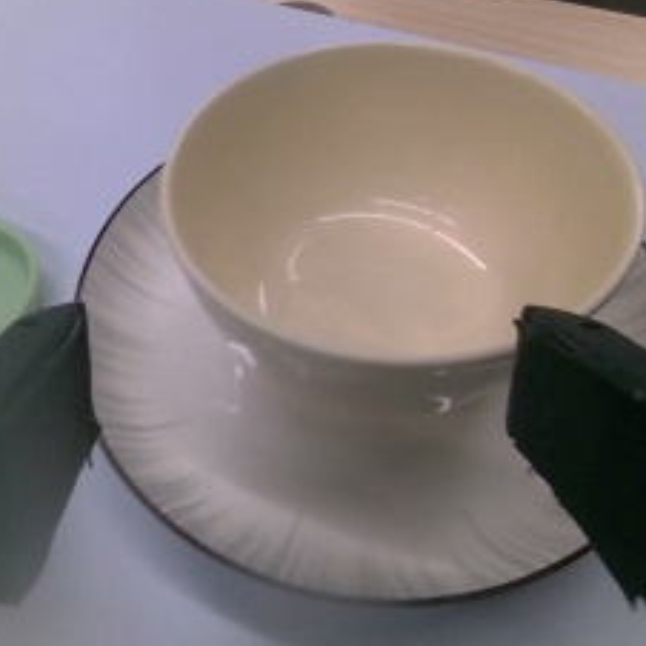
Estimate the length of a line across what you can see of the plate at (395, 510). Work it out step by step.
Real size ≈ 14.6 cm
Edge pixels: (81, 298), (530, 577)
Size in the image = √((530 - 81)² + (577 - 298)²) = 529 px
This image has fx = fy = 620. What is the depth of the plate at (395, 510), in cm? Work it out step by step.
Distance = focal length × real size / size in the image = 620 × 14.6 / 529 = 17.1 cm
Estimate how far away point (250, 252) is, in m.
0.20
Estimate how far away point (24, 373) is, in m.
0.08
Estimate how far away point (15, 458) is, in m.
0.07
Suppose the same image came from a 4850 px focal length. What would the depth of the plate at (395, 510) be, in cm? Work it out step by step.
Distance = focal length × real size / size in the image = 4850 × 14.6 / 529 = 133.9 cm
